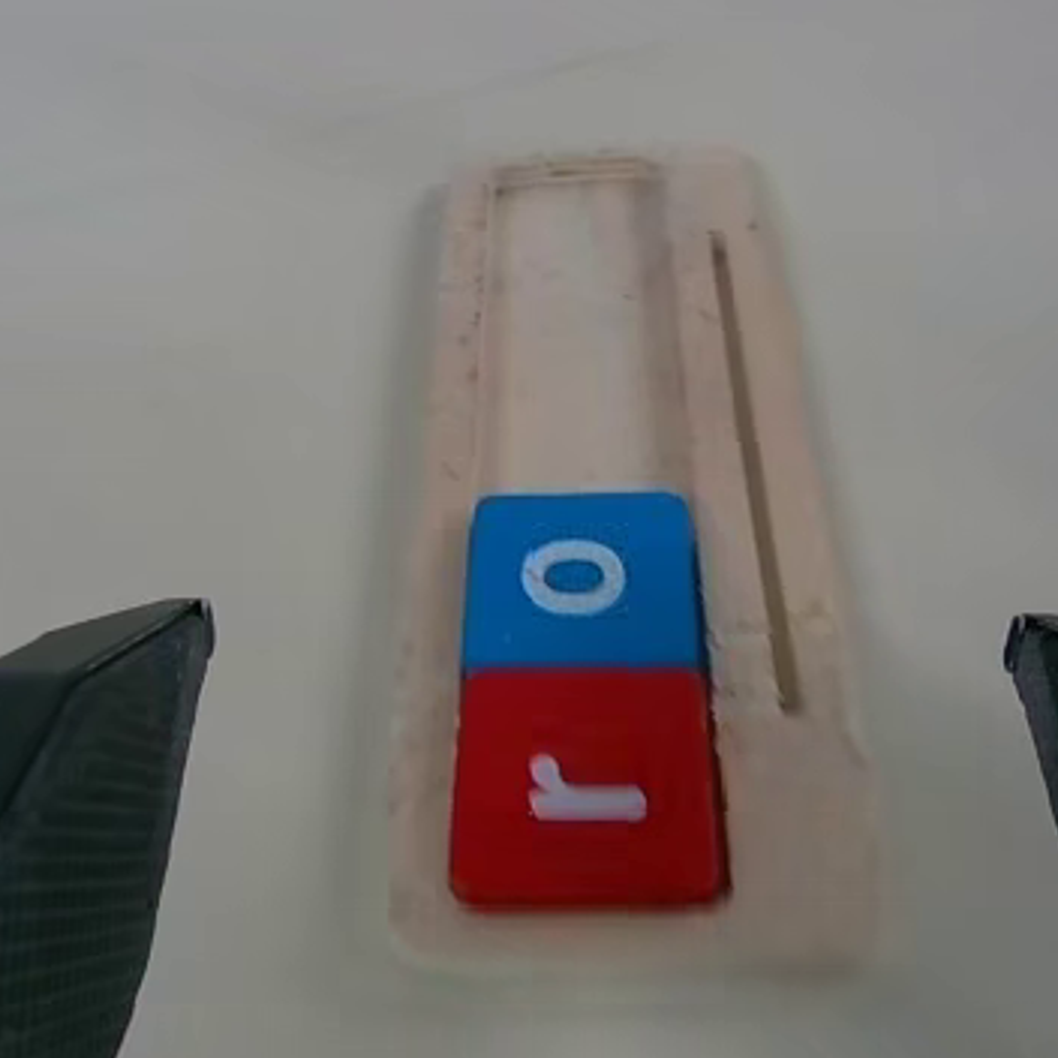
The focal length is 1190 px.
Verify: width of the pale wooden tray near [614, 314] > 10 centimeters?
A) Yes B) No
B
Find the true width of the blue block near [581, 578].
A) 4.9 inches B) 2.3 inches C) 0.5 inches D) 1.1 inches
D
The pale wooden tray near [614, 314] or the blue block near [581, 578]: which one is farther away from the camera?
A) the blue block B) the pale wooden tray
B
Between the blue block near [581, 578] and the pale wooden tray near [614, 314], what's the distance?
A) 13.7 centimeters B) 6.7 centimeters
B
